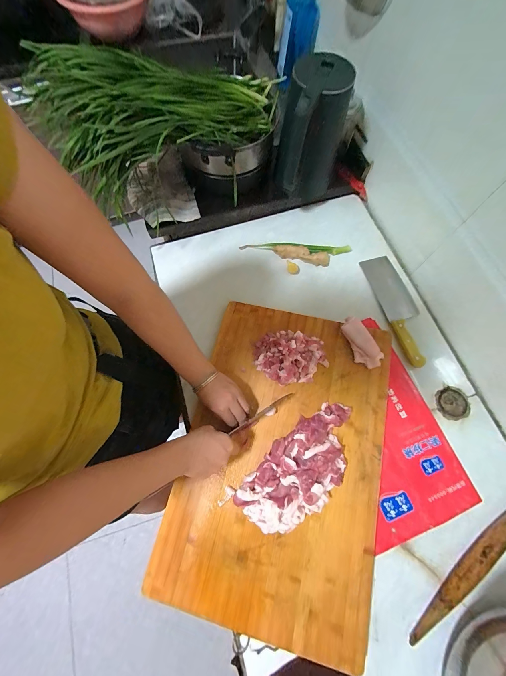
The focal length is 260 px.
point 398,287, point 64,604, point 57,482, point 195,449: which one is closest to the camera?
point 57,482

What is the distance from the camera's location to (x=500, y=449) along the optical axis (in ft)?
1.684

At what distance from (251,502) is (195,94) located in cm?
77.2

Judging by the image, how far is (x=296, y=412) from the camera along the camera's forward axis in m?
0.520

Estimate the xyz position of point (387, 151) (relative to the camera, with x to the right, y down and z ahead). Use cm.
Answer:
(33.1, -46.0, 63.8)

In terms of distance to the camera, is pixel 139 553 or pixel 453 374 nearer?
pixel 453 374

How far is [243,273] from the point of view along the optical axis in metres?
0.682

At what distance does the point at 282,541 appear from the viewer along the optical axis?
454 mm

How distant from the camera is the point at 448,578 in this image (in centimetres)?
44.0

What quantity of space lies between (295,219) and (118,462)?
67.9cm

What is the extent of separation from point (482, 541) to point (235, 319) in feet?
2.002

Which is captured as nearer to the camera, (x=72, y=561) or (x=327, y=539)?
(x=327, y=539)

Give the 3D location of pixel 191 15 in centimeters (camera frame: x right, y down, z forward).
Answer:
(-21.8, -114.3, 91.7)

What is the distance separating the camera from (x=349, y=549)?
1.442 feet

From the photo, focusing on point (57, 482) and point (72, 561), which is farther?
point (72, 561)

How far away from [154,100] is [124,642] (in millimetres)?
1724

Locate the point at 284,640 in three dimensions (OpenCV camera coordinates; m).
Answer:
(0.050, 0.478, 0.409)

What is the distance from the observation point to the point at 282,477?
459 mm

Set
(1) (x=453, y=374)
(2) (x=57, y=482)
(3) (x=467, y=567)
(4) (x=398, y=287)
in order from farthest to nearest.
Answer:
(4) (x=398, y=287), (1) (x=453, y=374), (3) (x=467, y=567), (2) (x=57, y=482)

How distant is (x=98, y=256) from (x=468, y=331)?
2.307 feet

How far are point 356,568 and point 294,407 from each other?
27.5cm

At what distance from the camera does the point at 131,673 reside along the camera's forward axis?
3.154 ft

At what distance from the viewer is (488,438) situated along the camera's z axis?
0.523 metres
